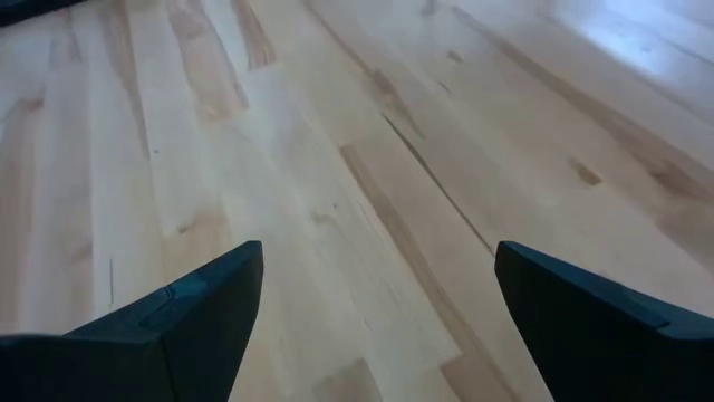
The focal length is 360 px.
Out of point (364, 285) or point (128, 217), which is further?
point (128, 217)

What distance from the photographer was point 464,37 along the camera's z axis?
12.52 inches

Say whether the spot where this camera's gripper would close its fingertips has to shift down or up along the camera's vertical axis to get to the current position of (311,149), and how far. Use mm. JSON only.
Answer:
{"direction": "up", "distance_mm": 55}

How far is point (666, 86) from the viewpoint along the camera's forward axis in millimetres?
257

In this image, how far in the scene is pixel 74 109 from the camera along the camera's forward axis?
33.0 cm

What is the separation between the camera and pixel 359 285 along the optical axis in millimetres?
203

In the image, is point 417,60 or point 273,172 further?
point 417,60

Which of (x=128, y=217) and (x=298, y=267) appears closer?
(x=298, y=267)

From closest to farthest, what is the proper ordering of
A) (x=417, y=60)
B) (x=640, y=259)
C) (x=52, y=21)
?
(x=640, y=259)
(x=417, y=60)
(x=52, y=21)

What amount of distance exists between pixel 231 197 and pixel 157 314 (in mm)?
194

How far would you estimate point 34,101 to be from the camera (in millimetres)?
346

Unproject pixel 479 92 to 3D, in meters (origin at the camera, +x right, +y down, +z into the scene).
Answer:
(0.094, -0.082, 0.277)

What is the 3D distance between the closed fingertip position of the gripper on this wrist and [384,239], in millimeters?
109

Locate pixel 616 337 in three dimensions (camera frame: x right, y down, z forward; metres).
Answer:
(0.047, 0.025, 0.065)

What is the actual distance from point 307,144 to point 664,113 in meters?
0.247

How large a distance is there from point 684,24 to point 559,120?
0.510 ft

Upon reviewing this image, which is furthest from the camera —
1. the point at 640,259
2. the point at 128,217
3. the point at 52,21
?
the point at 52,21

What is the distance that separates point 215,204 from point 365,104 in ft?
0.442

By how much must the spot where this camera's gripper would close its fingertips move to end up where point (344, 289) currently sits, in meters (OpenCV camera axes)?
(-0.017, 0.032, 0.094)

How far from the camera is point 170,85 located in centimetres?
33.3

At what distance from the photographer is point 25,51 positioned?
0.406 meters

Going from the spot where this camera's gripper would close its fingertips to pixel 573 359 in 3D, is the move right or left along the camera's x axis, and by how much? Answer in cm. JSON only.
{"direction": "right", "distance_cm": 3.6}

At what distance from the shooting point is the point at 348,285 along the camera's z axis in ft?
0.670

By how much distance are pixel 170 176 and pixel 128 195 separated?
0.103ft

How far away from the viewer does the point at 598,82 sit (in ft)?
0.876

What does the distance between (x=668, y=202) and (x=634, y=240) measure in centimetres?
3.6

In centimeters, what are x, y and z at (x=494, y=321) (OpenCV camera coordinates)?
(7.1, 6.2, 18.4)
